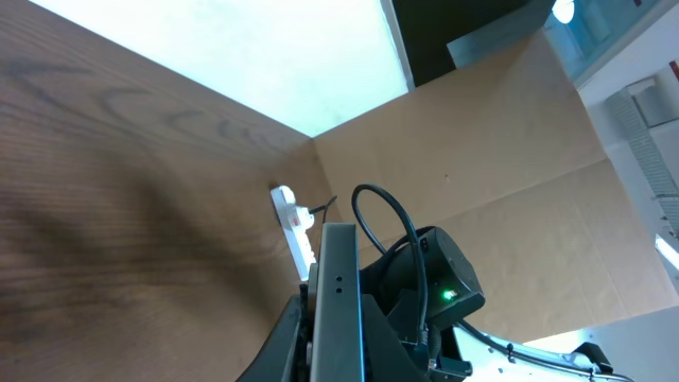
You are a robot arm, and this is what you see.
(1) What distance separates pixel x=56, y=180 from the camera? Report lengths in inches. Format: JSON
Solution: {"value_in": 13.0}
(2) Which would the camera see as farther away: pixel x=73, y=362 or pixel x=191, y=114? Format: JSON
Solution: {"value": "pixel x=191, y=114"}
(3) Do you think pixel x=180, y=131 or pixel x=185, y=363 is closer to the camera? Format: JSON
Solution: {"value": "pixel x=185, y=363"}
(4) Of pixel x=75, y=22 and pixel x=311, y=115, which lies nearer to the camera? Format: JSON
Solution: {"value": "pixel x=75, y=22"}
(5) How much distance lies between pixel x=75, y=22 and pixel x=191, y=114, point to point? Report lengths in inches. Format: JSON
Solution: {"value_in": 7.7}
